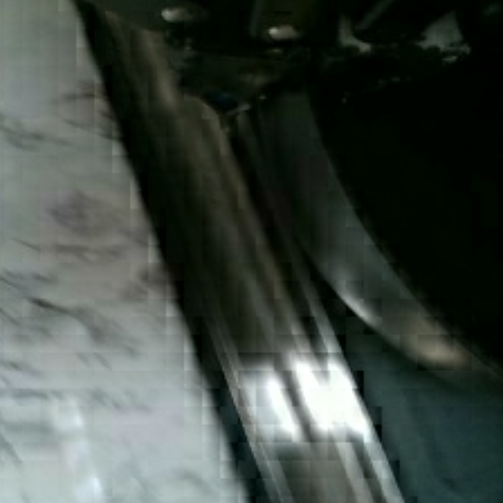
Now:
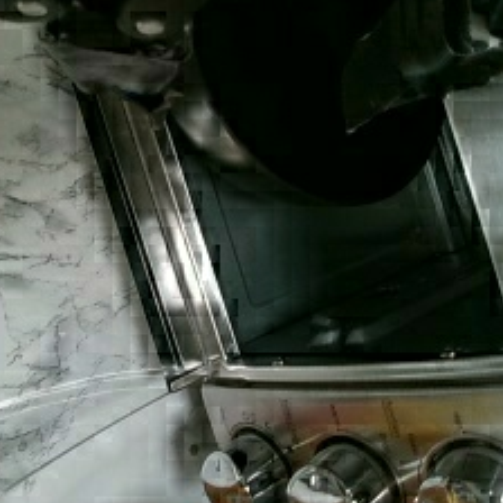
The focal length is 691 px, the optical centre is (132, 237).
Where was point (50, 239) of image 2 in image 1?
[99, 364]
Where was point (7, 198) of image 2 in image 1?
[34, 303]
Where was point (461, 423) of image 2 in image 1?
out of view
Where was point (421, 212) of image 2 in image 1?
out of view
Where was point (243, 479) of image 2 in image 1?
out of view
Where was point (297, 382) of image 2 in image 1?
out of view
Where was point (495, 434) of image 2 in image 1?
out of view
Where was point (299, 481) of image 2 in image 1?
out of view
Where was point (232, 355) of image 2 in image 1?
out of view
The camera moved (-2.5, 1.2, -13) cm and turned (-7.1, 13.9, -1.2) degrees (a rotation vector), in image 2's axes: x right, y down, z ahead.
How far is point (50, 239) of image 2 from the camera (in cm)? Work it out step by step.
Match in image 1: (99, 364)
Lens distortion: small
Without the rotation = (99, 364) rotated by (7.1, -13.9, 1.2) degrees = (-75, 278)
Parallax in x = -75 - 50 = -125 px
Pixels from centre = -75 - 132 = -207 px
Depth = (focal length * move right - pixels from centre * move ahead) / parallax = (691 * (-2.5) - (-207) * (-13)) / (-125) = (-1727.5 - 2691) / (-125) = -4418.5 / (-125) = 35.3 cm
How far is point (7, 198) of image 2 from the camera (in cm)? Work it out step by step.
Match in image 1: (34, 303)
Lens distortion: small
Without the rotation = (34, 303) rotated by (7.1, -13.9, 1.2) degrees = (-147, 214)
Parallax in x = -147 - 7 = -154 px
Pixels from centre = -147 - 132 = -279 px
Depth = (focal length * move right - pixels from centre * move ahead) / parallax = (691 * (-2.5) - (-279) * (-13)) / (-154) = (-1727.5 - 3627) / (-154) = -5354.5 / (-154) = 34.8 cm
